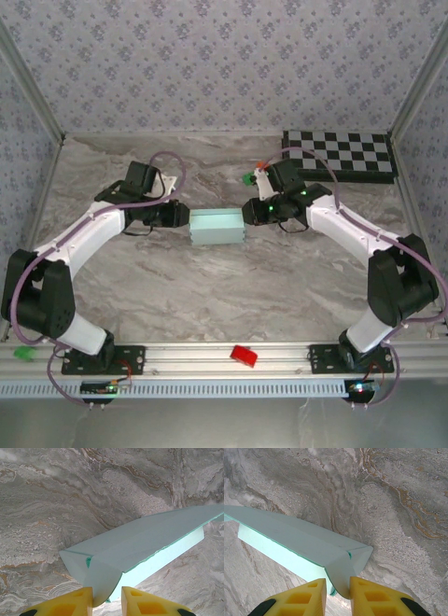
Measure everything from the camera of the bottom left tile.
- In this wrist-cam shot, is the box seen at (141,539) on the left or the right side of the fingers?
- right
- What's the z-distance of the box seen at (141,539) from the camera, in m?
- roughly 0.121 m
